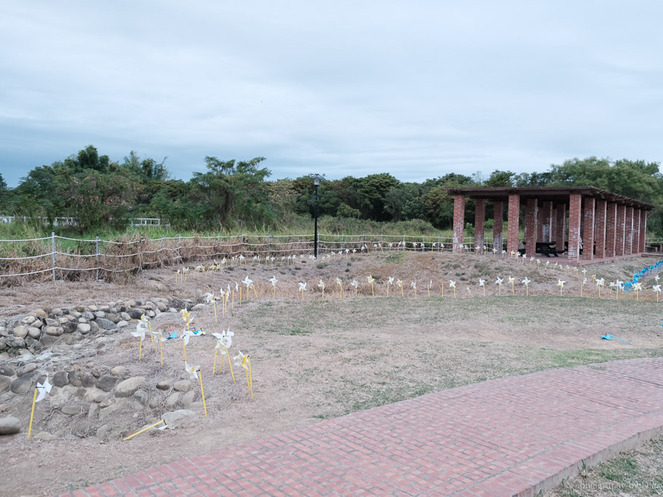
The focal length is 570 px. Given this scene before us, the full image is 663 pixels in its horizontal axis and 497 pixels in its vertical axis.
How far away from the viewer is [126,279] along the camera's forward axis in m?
14.8

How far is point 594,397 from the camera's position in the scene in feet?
18.2

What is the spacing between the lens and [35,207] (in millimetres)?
18788

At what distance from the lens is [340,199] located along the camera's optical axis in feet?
169

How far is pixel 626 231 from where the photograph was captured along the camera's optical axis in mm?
33551

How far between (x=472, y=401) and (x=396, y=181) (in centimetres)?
4923

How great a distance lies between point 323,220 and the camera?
32.5 metres

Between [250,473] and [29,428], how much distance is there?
2.72 metres

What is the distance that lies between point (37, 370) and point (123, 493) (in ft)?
13.7

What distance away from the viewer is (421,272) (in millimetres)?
19342

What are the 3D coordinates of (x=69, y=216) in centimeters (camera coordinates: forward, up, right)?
(1902, 107, -876)

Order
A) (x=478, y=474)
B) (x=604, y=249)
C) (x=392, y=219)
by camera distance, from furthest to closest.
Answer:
(x=392, y=219) → (x=604, y=249) → (x=478, y=474)

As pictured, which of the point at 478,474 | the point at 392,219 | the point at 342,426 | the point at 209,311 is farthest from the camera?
the point at 392,219

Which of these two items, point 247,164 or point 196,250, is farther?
point 247,164

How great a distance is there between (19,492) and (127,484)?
0.83m

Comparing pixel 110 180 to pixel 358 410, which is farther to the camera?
pixel 110 180

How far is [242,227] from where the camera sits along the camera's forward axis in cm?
2747

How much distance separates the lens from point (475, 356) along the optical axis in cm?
731

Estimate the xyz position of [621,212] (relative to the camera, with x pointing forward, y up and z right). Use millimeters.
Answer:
(32145, 2016, 16378)

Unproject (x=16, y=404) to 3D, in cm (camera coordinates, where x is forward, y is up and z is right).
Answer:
(635, -174, -351)

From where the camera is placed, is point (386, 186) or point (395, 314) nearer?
point (395, 314)

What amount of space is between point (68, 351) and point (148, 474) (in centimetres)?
522

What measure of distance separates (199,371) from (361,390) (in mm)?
1723
